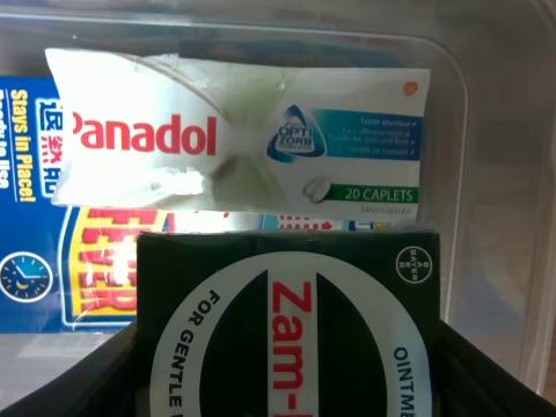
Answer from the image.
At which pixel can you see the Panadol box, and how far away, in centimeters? [238, 139], 12.2 cm
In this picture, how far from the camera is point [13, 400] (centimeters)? About 19.4 cm
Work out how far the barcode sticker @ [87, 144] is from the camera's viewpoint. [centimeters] Not in the image
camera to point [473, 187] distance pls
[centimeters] About 18.2 cm
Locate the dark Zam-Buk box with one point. [290, 313]
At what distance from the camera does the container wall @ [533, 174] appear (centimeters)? About 18.1 cm
